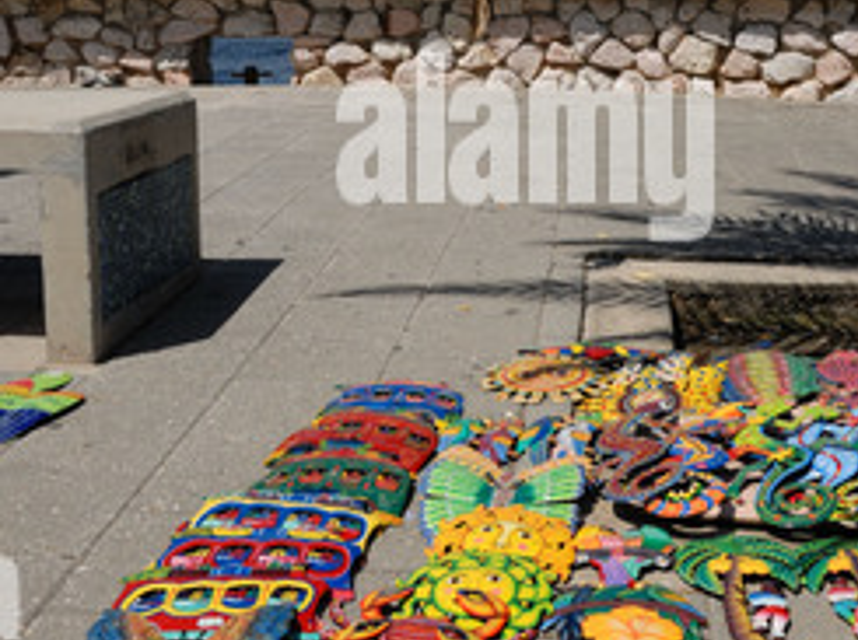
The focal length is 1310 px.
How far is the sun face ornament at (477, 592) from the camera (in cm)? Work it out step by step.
Opposite edges: (412, 576), (550, 613)
Actual size ~ 34.7 cm
Size in the image = sqrt((550 - 412)**2 + (613 - 576)**2) = 143 px
Depth = focal length * actual size / size in the image = 1310 * 34.7 / 143 = 317.9 cm
